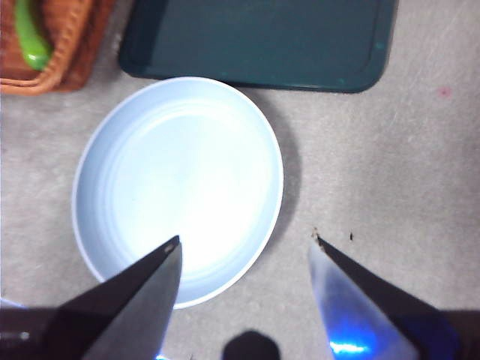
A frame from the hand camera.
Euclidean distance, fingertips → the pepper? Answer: 0.367 m
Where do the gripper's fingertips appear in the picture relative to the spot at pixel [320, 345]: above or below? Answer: above
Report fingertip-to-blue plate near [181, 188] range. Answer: 0.188 m
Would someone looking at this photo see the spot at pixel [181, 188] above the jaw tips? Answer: yes
